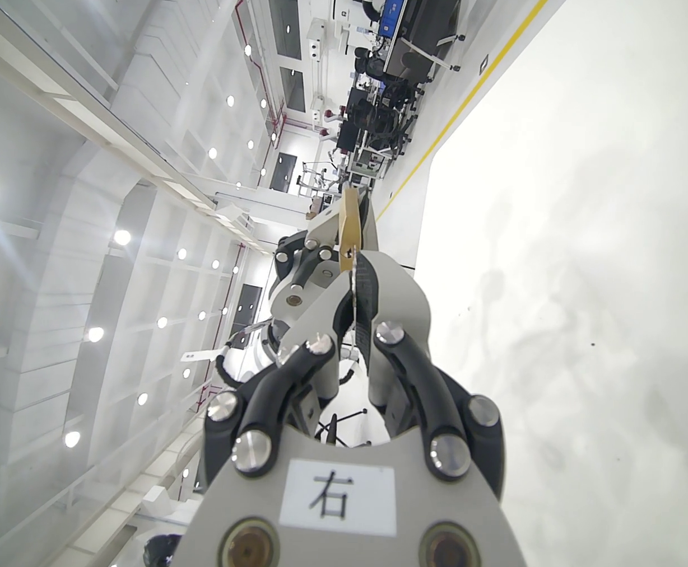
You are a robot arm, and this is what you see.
Let me know whether the point at (x=194, y=276) is farther from the camera than 10 m.
[a] Yes [b] No
b
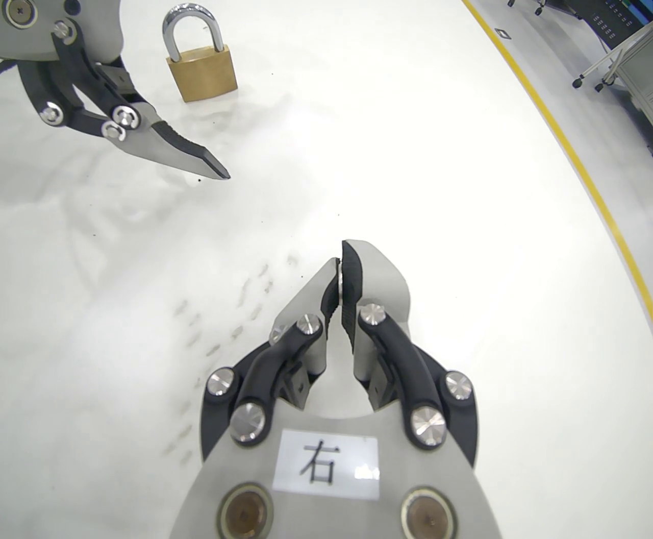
Let me know whether the key at (x=336, y=280) is farther from the camera than 0.2 m.
[a] No [b] Yes
a
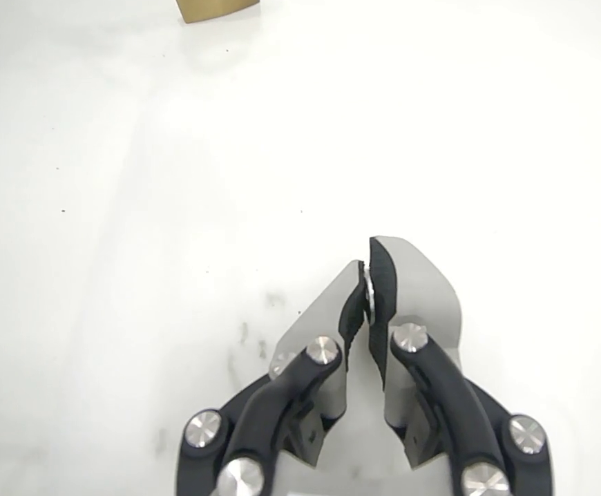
Let me know whether the thin metal key at (x=370, y=291) is farther from the camera than 0.04 m.
[a] No [b] Yes
b
